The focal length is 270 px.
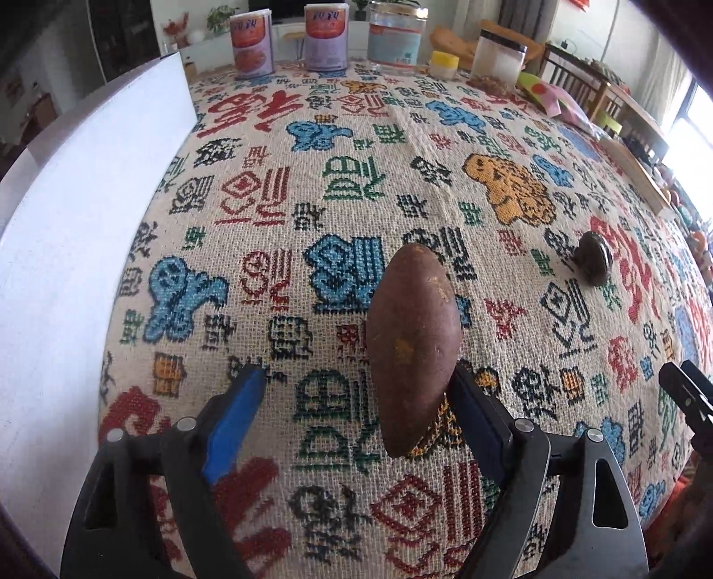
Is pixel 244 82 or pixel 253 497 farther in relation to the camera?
pixel 244 82

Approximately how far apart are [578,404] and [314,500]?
0.15 meters

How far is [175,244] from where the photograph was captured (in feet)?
0.50

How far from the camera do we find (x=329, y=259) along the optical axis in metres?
0.15

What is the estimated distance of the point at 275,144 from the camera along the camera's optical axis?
20.6 centimetres

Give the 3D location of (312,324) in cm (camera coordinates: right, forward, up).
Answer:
(-2.0, 13.3, -1.4)

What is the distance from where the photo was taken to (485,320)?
0.448 feet

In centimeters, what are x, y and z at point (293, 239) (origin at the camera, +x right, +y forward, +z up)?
(-3.5, 15.7, 3.3)

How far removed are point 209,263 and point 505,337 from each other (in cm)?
17.4

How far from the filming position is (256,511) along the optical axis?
89mm

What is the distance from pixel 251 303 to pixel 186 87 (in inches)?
10.44

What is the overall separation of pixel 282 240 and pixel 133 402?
129 millimetres

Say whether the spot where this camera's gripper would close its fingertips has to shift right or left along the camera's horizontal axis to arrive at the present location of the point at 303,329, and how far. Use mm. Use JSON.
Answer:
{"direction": "left", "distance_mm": 24}

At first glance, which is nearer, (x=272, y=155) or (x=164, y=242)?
(x=164, y=242)

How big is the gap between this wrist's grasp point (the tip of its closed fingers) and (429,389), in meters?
0.05

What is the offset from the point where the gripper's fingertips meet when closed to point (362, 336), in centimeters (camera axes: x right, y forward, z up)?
(0.5, 0.1, 1.5)

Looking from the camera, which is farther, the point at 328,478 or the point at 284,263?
the point at 284,263

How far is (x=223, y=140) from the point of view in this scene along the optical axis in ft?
0.69

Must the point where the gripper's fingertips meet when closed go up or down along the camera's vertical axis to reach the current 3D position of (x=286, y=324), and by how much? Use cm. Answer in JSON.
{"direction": "up", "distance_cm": 2.1}

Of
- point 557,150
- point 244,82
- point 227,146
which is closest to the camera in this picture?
point 227,146

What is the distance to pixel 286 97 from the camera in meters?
0.26

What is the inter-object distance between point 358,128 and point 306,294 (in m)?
0.18

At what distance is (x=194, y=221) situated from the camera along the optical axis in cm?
16.2

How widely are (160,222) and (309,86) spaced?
10.25 inches

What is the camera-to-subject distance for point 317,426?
111mm

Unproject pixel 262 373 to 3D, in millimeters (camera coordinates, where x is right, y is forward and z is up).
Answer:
(-38, 108, -33)

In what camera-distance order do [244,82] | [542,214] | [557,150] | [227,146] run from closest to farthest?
[542,214] < [227,146] < [557,150] < [244,82]
